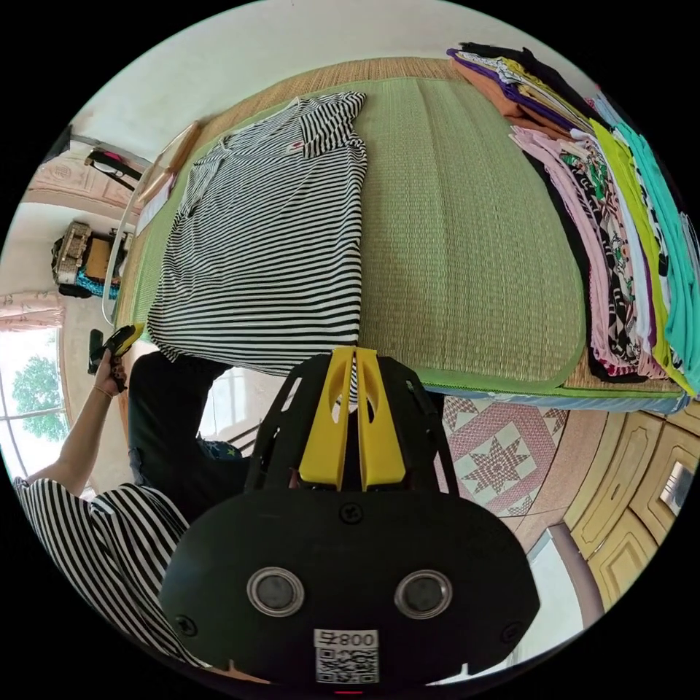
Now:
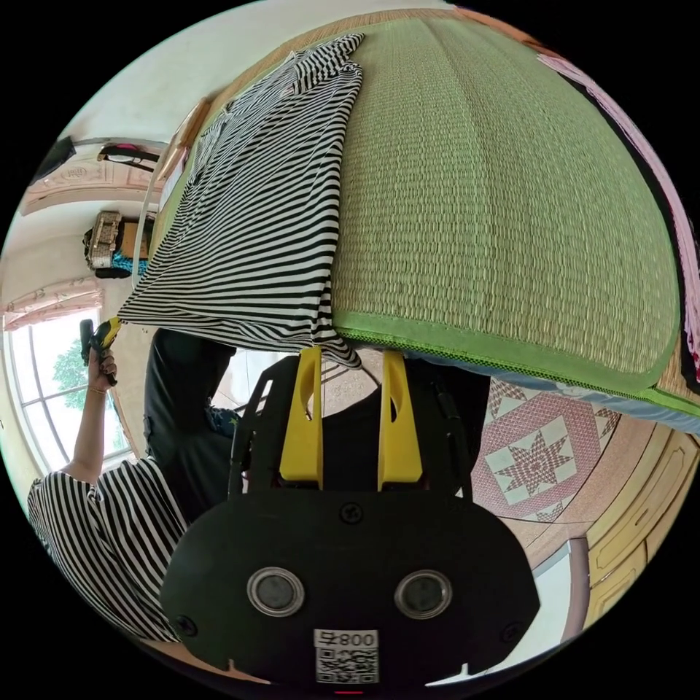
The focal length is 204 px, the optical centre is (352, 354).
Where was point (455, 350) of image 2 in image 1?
[425, 379]
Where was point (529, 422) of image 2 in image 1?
[483, 431]
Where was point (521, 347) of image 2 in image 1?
[461, 374]
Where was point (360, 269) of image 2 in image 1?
[367, 331]
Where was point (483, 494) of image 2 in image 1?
hidden
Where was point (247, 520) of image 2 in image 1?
on the gripper
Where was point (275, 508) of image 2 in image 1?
on the gripper
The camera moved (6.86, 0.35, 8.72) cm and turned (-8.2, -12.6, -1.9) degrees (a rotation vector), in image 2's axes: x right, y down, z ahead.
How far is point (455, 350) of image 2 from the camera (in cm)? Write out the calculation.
In image 1: (425, 379)
Lens distortion: too large to triangulate
Depth ≈ 12.4 cm
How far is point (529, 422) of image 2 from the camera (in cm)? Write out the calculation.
In image 1: (483, 431)
Lens distortion: too large to triangulate
Depth ≈ 57.1 cm
